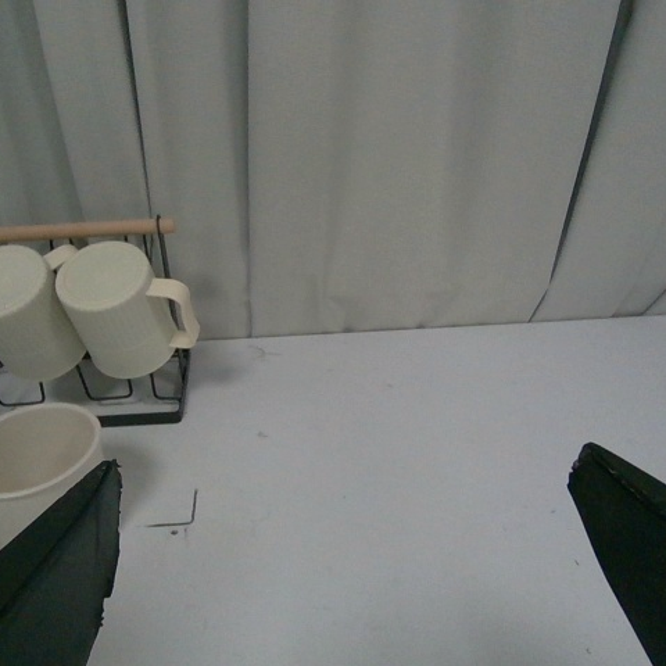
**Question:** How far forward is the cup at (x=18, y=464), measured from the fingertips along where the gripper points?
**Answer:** 9.0 inches

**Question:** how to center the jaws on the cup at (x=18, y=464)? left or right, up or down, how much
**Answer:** 7.9 inches left / 8.3 inches down

